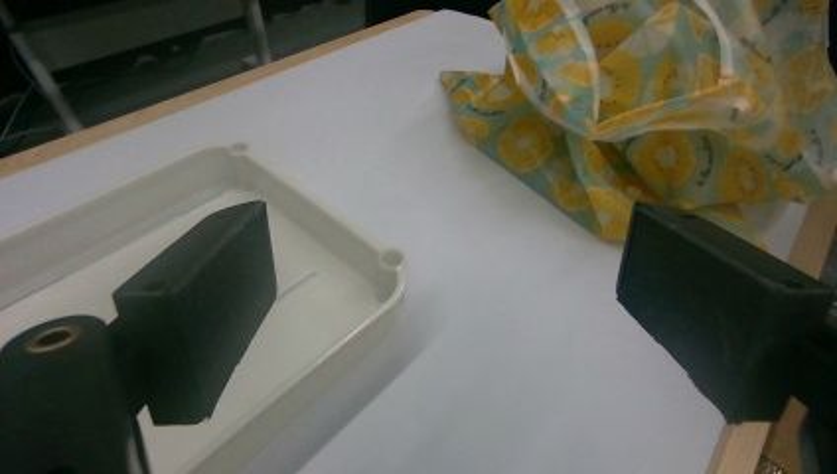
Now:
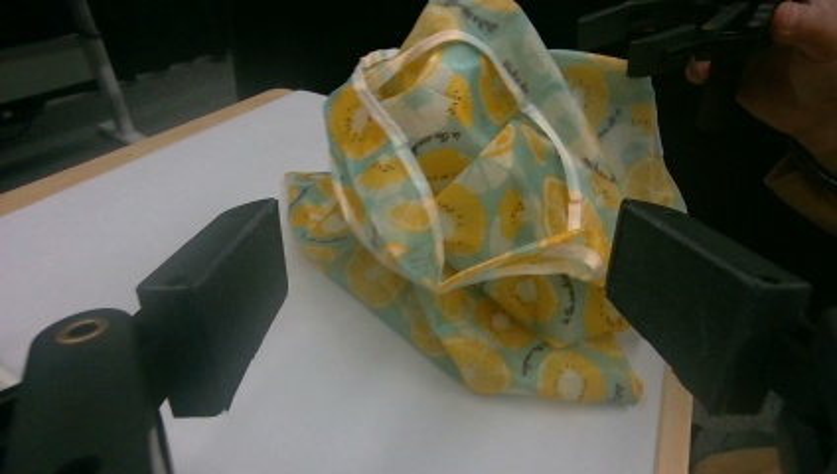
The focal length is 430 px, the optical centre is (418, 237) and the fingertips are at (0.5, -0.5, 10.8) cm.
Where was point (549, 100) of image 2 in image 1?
out of view
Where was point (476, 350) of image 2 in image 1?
[614, 200]
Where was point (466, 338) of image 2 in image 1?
[606, 190]
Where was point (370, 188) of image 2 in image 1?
[543, 52]
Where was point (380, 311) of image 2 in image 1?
[525, 175]
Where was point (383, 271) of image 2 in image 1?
[535, 138]
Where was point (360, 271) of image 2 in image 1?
[512, 142]
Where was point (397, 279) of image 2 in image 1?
[546, 144]
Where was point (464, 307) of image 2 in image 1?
[605, 171]
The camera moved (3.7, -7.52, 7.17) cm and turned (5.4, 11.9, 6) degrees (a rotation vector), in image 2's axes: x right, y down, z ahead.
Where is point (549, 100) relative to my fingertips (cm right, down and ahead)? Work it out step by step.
In image 1: out of view, so can't triangulate
Estimated depth ≈ 26.2 cm
Right of the camera = (x − centre x) × depth ÷ focal length = (549 − 418) × 26.2 ÷ 430 = 8.0 cm
Down from the camera = (y − centre y) × depth ÷ focal length = (100 − 237) × 26.2 ÷ 430 = -8.3 cm
Offset = (right, down, depth) − fingertips = (8.0, -8.3, 26.2) − (0.5, -0.5, 10.8) = (7.5, -7.8, 15.4) cm
Is that point where the fingertips would close? no
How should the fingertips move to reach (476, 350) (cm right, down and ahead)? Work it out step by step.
In image 1: (614, 200)
Lens distortion: small
With the camera's turn undone = (614, 200) rotated by (-5.4, -11.9, -6) degrees = (511, 227)
Shift in y = 227 − 350 = -123 px
Pixels from centre = 227 − 237 = -10 px
Depth = (focal length × move down − pixels from centre × move ahead) ÷ shift = (430 × (-7.52) − (-10) × 7.17) ÷ (-123) = (-3233.6 − (-71.7)) ÷ (-123) = -3161.9 ÷ (-123) = 25.7 cm
Right of the camera = (x − centre x) × depth ÷ focal length = (476 − 418) × 25.7 ÷ 430 = 3.5 cm
Down from the camera = (y − centre y) × depth ÷ focal length = (350 − 237) × 25.7 ÷ 430 = 6.8 cm
Offset = (right, down, depth) − fingertips = (3.5, 6.8, 25.7) − (0.5, -0.5, 10.8) = (3.0, 7.3, 14.9) cm
Is that point where the fingertips would close? no
